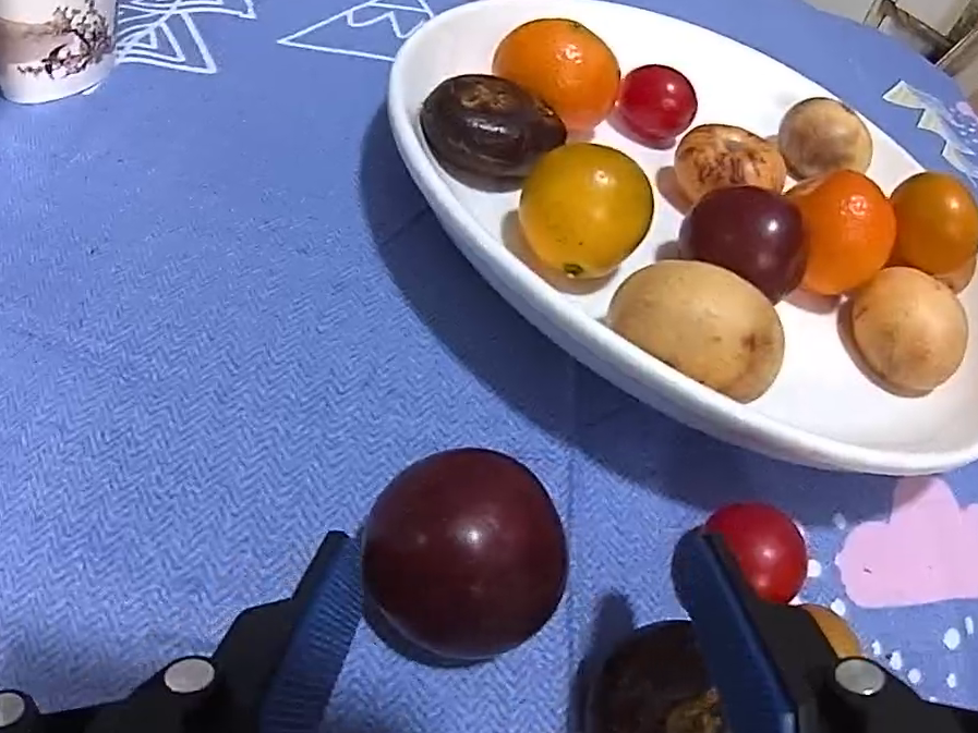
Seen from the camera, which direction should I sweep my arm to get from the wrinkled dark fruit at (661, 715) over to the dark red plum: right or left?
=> left
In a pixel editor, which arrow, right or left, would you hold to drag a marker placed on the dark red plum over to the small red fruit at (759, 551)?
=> right
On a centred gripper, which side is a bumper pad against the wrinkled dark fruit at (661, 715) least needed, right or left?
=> left
